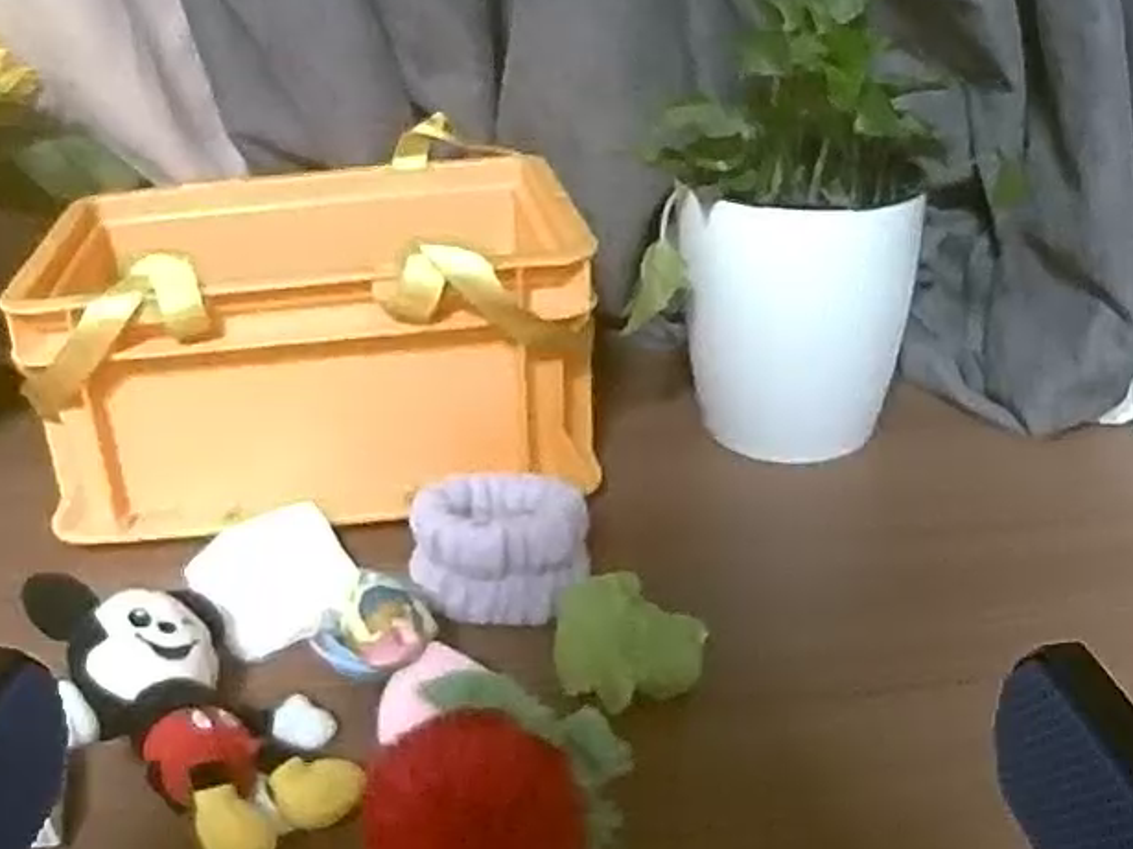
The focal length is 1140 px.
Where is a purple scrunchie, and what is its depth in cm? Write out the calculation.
Pixel: (503, 546)
Edge pixels: (409, 551), (588, 551)
Size in the image = 588 − 409 = 179 px
True size ≈ 7.9 cm
Depth = focal length × true size / size in the image = 1140 × 7.9 / 179 = 50.3 cm
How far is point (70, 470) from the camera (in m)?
0.553
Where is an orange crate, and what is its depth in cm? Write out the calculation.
Pixel: (310, 361)
Edge pixels: (21, 388), (595, 313)
Size in the image = √((595 − 21)² + (388 − 313)²) = 579 px
True size ≈ 28.0 cm
Depth = focal length × true size / size in the image = 1140 × 28.0 / 579 = 55.1 cm
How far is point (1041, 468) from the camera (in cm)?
59.7
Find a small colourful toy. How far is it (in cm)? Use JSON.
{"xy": [378, 619], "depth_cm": 44.2}
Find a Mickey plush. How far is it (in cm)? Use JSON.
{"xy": [190, 702], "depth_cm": 40.4}
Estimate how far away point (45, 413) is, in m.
0.529
